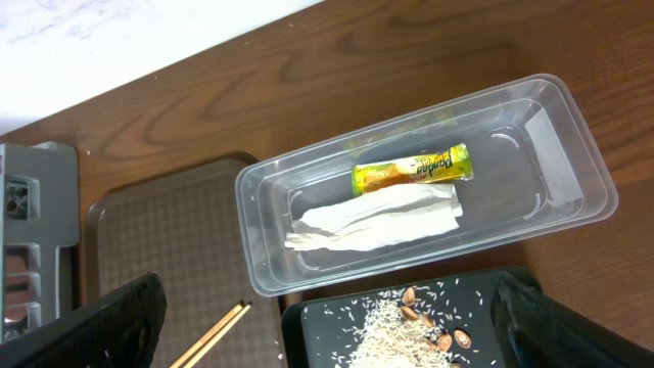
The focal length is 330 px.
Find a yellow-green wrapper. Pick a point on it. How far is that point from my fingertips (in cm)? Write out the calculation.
Where the fingertips would meet: at (323, 304), depth ≈ 9.5 cm
Yellow-green wrapper: at (446, 165), depth ≈ 36.4 cm
Forward = object depth − fingertip depth = 36.4 − 9.5 = 26.9 cm
Right of the fingertips ≈ 13.4 cm
Down from the fingertips ≈ -5.4 cm
Straight-line distance = √(forward² + right² + down²) = √(26.9² + 13.4² + (-5.4)²) = 30.5 cm
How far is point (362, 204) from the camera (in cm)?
37.2
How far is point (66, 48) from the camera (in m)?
0.45
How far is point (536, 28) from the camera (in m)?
0.39
